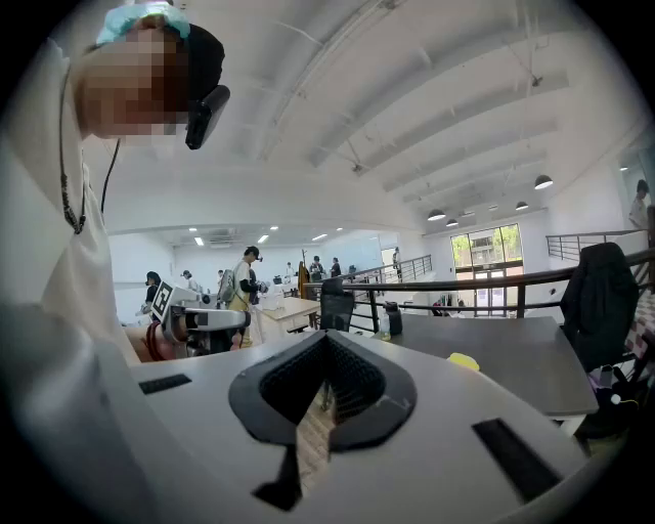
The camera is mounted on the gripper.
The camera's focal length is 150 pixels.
(1) Looking at this photo, is the spot at pixel (221,323) farther from the camera than the spot at pixel (280,366)? Yes or no?
Solution: Yes.
(2) How far is the spot at pixel (344,358) from me, looking through this camera? [cm] No need to be exact.
Solution: 9 centimetres.
(3) What is the depth value of the spot at pixel (344,352)? [cm] No need to be exact.
Solution: 9 centimetres.
(4) If I'm looking through this camera, how far away is the spot at pixel (220,324)? [cm] No need to be exact.
Solution: 21 centimetres.
(5) What's the depth to the spot at pixel (368,364)? [cm] No need to be exact.
Solution: 7 centimetres.
(6) Can you measure the spot at pixel (221,323) to the spot at pixel (344,358)? [cm] No need to be exact.
Solution: 22 centimetres.
(7) how far the spot at pixel (220,324) from the spot at pixel (368,364)
[cm] No need to be exact.
Solution: 25 centimetres.
